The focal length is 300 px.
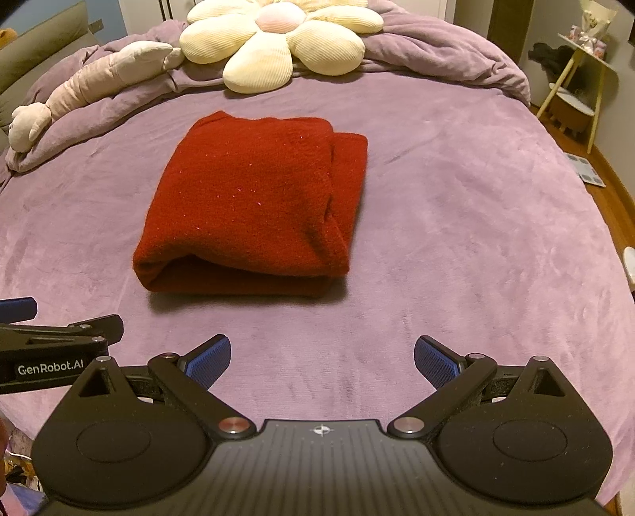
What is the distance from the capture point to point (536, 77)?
1.423m

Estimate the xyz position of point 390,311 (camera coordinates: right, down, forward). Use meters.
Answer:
(0.066, 0.042, 0.277)

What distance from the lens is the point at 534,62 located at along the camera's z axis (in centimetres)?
136.8

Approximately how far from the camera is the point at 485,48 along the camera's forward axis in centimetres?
52.2

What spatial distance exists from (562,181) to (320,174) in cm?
44.5

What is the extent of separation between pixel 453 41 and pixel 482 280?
2.082 ft

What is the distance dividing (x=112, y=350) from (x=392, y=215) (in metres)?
0.365

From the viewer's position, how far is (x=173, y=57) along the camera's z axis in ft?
1.790

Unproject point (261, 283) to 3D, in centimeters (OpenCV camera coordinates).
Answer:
(-5.8, 1.5, 27.9)

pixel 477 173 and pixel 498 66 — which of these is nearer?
pixel 477 173

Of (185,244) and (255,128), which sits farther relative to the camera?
(255,128)

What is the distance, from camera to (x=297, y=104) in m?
0.520

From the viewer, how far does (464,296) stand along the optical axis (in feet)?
0.920

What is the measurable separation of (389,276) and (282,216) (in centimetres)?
12.3

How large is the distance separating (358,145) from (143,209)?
329mm

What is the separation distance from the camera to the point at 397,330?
0.874 feet

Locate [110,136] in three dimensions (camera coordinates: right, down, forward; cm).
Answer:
(-52.0, -32.3, 53.7)

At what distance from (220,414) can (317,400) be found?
194mm

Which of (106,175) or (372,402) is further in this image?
(106,175)

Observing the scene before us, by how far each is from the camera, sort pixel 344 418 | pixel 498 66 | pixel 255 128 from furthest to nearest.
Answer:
pixel 498 66 > pixel 255 128 > pixel 344 418

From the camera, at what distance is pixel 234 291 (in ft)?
0.924

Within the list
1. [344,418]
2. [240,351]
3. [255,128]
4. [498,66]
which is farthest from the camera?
[498,66]

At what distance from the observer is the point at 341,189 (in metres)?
0.297
